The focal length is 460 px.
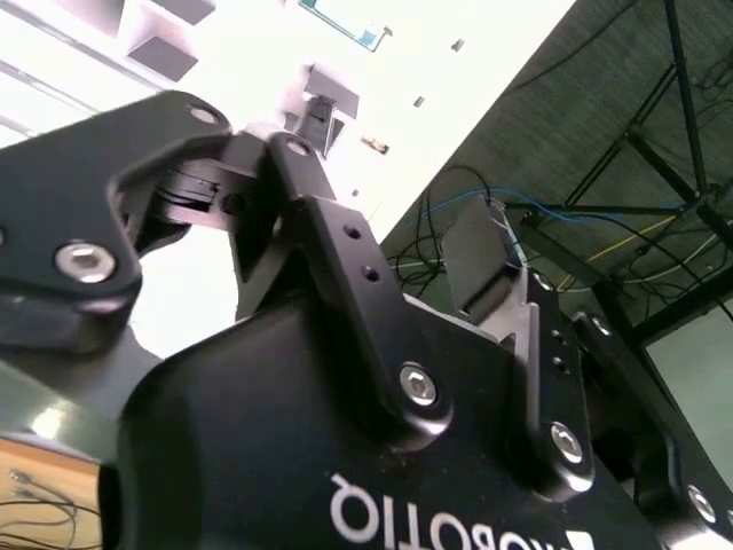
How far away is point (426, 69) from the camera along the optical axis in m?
0.277

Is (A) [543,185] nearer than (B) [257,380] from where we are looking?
No

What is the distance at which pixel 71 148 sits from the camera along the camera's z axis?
0.076m

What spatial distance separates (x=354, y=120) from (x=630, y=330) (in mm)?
1226

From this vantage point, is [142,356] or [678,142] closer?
[142,356]

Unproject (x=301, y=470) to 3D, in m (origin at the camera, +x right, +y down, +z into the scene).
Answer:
(-0.008, 0.026, 0.060)

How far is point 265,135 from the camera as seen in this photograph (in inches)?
4.83

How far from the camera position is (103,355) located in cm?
6.5

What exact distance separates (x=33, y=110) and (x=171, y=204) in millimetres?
281

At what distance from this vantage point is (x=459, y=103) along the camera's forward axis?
0.289 metres

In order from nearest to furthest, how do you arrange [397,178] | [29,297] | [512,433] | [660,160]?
[29,297] < [512,433] < [397,178] < [660,160]

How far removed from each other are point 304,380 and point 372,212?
0.283m

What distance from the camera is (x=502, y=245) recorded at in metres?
0.137

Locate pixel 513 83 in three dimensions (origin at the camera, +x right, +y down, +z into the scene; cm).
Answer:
(35.9, -45.7, 108.3)

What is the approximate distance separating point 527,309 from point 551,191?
1280mm

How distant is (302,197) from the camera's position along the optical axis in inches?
3.81

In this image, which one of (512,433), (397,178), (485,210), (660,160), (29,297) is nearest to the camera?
(29,297)

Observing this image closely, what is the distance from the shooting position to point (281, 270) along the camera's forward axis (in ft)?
0.329

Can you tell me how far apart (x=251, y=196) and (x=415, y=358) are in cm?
6.0

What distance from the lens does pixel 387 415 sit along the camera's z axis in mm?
66

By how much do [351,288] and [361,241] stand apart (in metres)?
0.016

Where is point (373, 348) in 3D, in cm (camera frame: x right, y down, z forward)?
(0.2, 1.2, 7.2)

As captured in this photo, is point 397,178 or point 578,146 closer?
point 397,178
